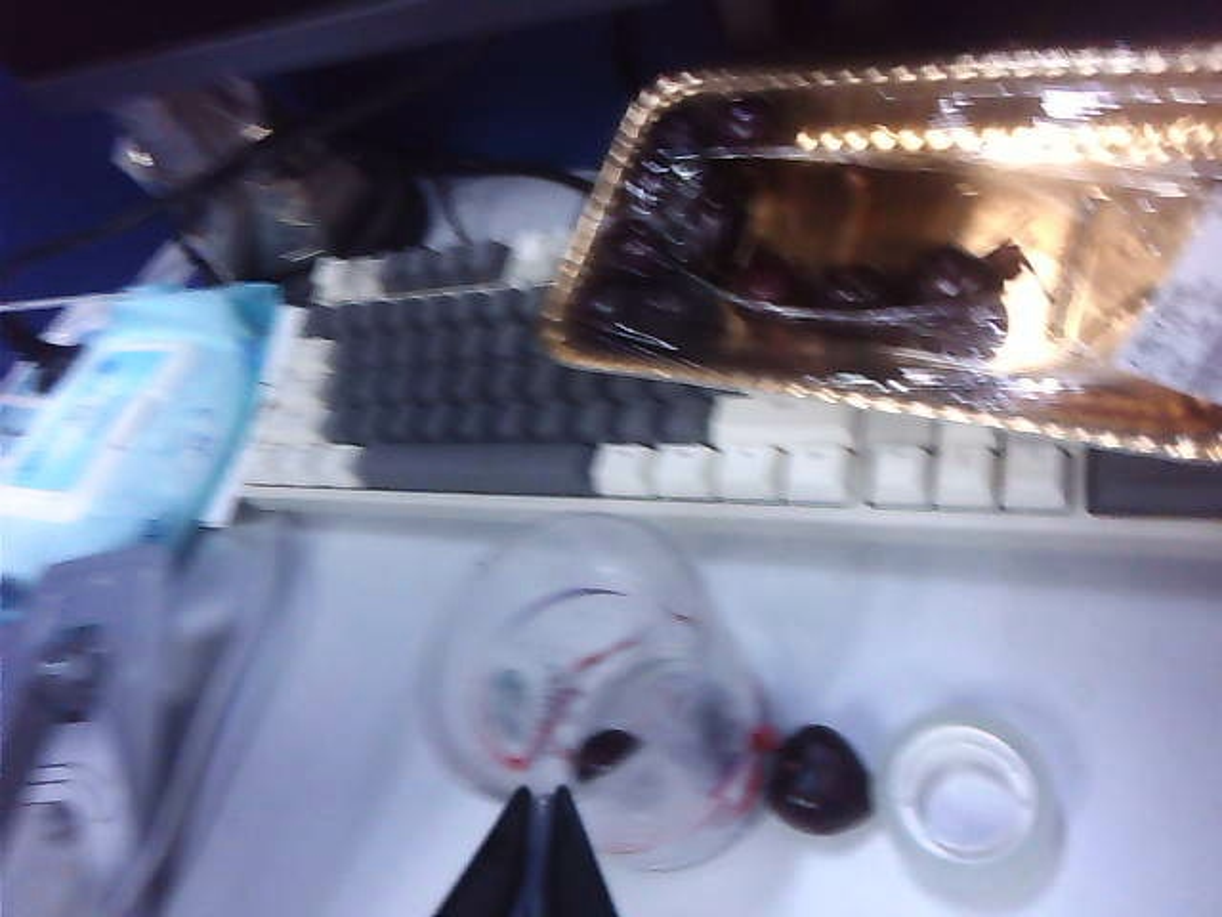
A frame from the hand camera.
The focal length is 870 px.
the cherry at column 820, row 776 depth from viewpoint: 0.248 m
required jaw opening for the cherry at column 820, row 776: 0.028 m
